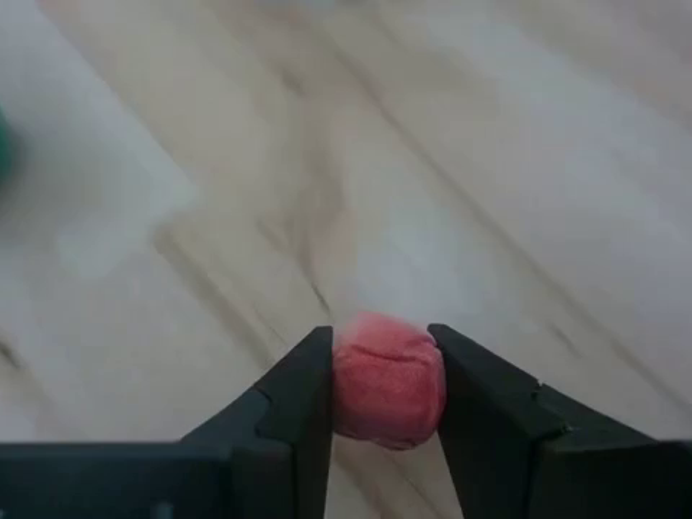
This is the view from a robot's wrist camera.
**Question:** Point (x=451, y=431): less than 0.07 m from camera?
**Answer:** no

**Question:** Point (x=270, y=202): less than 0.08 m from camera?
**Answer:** no

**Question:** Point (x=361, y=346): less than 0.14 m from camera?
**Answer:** yes

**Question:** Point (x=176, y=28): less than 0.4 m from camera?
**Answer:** yes

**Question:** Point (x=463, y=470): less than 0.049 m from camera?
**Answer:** no

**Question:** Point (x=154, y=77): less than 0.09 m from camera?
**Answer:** no

